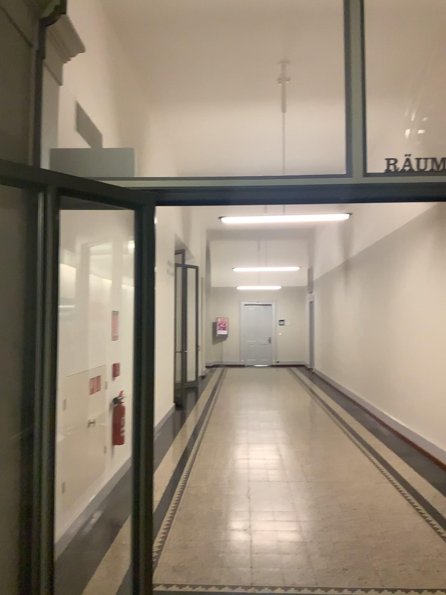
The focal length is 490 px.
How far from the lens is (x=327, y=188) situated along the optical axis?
1986mm

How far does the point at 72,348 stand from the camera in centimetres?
163

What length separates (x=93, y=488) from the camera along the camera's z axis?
5.62ft

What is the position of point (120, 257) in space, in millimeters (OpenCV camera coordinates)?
(-382, -125, 1864)

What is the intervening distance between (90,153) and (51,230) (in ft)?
2.07

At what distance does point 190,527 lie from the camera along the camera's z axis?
12.6 feet

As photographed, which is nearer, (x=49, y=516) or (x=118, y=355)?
(x=49, y=516)

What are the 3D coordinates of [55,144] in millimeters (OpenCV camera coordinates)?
(-818, -722, 2428)

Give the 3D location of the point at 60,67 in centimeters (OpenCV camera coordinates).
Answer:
(-77, -106, 234)

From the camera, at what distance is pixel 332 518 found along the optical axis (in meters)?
3.97

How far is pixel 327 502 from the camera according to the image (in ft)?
14.1

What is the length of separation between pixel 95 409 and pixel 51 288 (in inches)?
18.3

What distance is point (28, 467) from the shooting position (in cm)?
185

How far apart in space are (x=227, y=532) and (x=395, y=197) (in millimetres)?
2904

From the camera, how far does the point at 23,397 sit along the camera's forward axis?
6.07 feet

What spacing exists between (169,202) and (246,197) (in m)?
0.31

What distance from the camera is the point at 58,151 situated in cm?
202

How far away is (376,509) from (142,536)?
302 centimetres

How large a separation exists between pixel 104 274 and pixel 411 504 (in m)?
3.77
